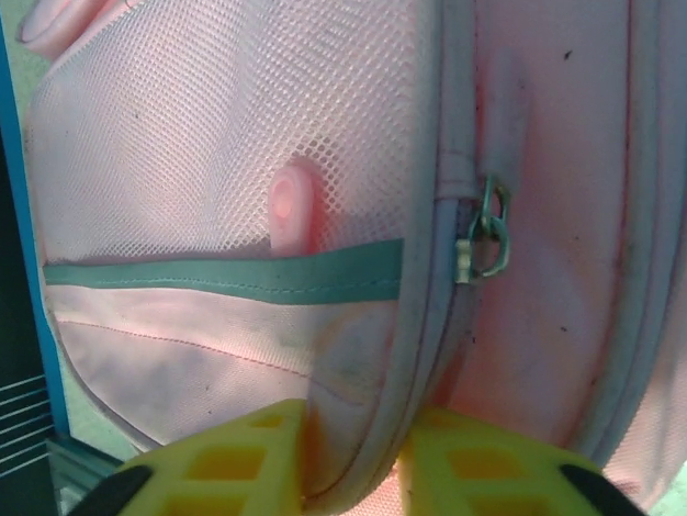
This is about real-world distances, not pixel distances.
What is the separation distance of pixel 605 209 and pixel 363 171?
5.1cm

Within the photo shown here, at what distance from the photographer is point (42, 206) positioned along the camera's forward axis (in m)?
0.202

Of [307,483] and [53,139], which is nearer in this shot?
[307,483]

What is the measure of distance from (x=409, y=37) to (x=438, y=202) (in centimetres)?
2.7

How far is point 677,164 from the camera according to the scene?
81 millimetres

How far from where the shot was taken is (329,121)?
0.081m

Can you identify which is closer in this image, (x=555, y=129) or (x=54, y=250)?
(x=555, y=129)

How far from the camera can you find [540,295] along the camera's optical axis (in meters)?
0.091

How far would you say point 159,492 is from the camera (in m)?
0.058

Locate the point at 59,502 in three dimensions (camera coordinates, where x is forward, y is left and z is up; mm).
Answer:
(599, 400, -344)

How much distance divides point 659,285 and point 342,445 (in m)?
0.070

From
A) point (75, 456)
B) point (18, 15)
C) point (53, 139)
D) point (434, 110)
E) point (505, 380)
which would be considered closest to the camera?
point (434, 110)

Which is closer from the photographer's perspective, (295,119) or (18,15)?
(295,119)

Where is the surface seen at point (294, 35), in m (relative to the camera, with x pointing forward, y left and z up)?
(0.085, 0.010, 0.044)

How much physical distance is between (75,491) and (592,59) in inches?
28.21

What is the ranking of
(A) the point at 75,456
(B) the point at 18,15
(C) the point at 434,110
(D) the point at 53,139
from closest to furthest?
(C) the point at 434,110 < (D) the point at 53,139 < (B) the point at 18,15 < (A) the point at 75,456

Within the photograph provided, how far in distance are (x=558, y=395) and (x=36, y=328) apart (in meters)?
0.677

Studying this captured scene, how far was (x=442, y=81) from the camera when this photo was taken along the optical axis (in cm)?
6.8

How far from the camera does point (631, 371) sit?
89 mm

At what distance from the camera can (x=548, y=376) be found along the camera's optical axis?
92 millimetres

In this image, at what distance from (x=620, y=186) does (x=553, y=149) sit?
15 mm

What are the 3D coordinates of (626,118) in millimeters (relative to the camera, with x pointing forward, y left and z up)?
(83, -55, 27)

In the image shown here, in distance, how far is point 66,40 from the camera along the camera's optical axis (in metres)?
0.179
